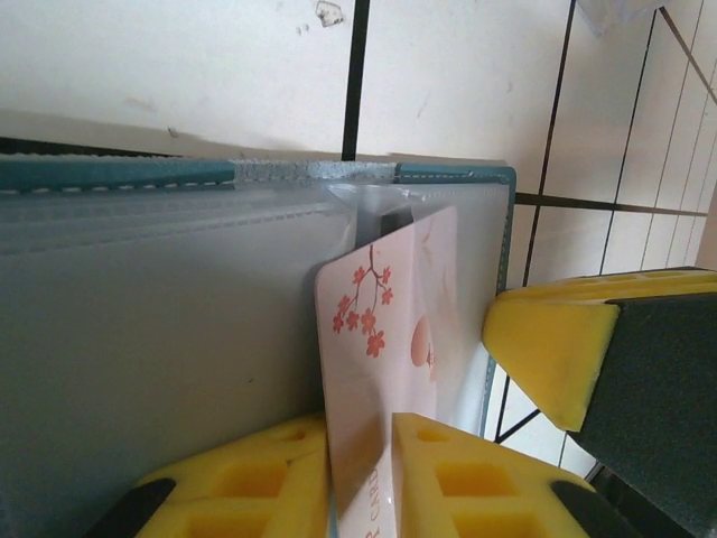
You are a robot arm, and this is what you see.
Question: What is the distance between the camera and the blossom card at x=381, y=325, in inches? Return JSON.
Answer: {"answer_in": 3.5}

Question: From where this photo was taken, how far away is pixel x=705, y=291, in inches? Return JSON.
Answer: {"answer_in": 4.1}

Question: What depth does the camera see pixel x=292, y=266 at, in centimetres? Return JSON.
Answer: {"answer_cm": 8.3}

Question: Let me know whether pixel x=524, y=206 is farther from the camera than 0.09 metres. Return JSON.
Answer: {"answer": true}

